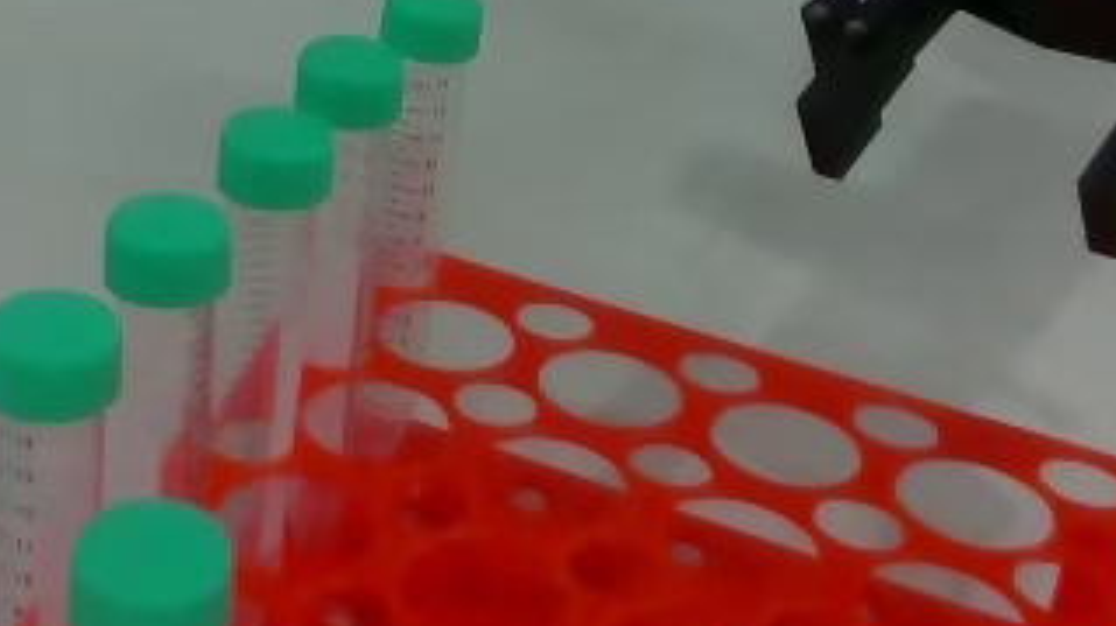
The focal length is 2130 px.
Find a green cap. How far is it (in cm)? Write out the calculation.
Location: (148, 585)
Edges: (71, 587), (232, 587)
Apparent span = 232 − 71 = 161 px
Physical span ≈ 2.0 cm
Distance = focal length × physical span ÷ apparent span = 2130 × 2.0 ÷ 161 = 26.5 cm
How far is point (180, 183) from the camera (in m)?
0.60
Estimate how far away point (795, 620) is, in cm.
37.1
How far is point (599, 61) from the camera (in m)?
0.70
